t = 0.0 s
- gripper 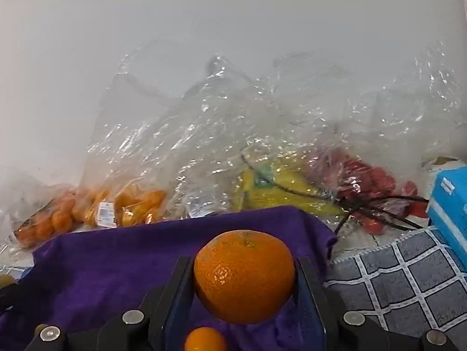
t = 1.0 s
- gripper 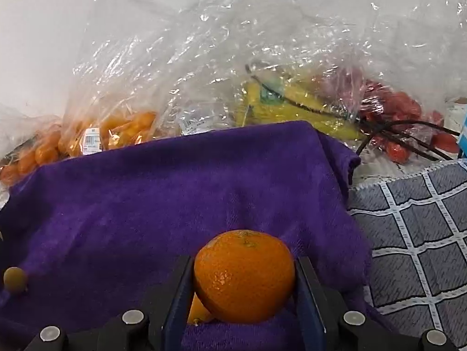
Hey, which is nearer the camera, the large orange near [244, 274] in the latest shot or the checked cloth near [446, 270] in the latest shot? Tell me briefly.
The large orange is closest.
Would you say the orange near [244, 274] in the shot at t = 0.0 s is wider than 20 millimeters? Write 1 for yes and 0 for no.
1
